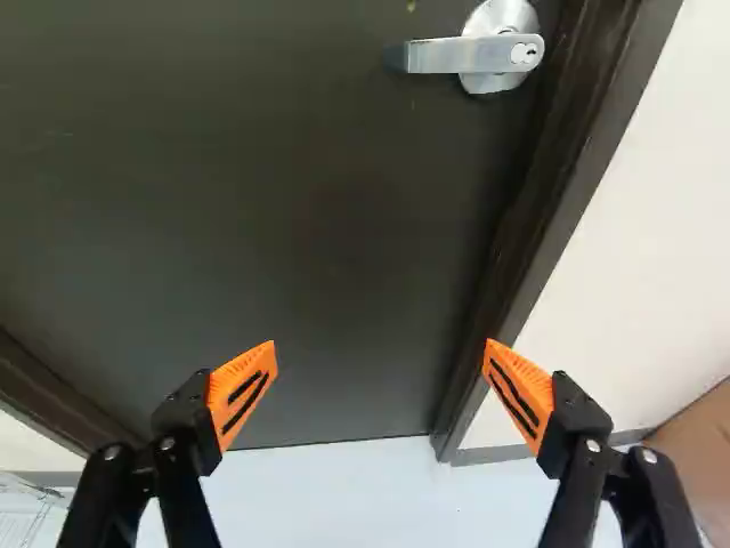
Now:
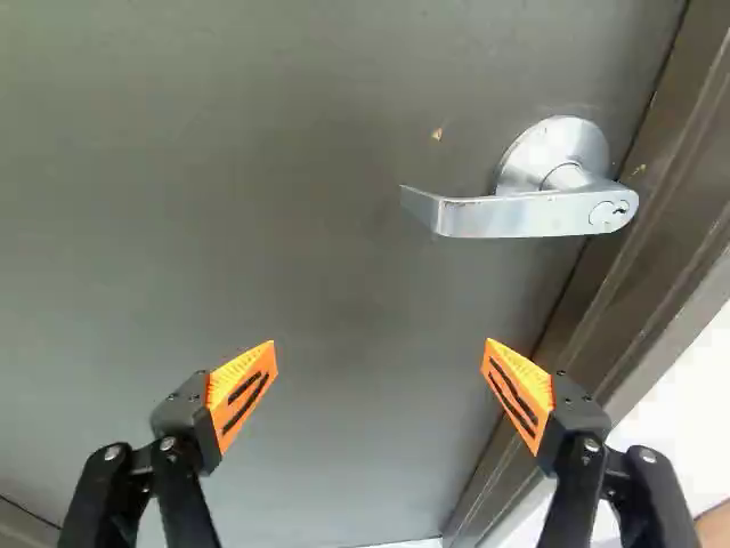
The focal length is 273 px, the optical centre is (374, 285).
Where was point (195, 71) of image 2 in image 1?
out of view
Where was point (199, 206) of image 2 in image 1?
[235, 68]
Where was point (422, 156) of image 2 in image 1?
[400, 26]
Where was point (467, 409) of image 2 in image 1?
[444, 282]
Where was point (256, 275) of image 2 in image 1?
[276, 135]
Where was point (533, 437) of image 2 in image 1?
on the gripper
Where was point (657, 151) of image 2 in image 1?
[572, 20]
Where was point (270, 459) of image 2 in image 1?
[286, 331]
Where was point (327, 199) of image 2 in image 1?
[330, 63]
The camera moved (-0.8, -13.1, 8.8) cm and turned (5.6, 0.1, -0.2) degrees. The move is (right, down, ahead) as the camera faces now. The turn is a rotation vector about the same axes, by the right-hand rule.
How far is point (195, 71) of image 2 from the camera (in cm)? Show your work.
Match in image 1: out of view, so can't triangulate
Estimated depth ~ 15.8 cm
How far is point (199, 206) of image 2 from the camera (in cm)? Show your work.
Match in image 1: (235, 68)
Lens distortion: small
Corrected for the turn = (235, 68) rotated by (-5.6, -0.1, 0.2) degrees = (245, 108)
Parallax in y = 108 - 206 = -98 px
Pixels from centre = 108 - 285 = -177 px
Depth = (focal length * move down - pixels from centre * move ahead) / parallax = (273 * (-13.1) - (-177) * 8.8) / (-98) = (-3576.3 - (-1557.6)) / (-98) = -2018.7 / (-98) = 20.6 cm
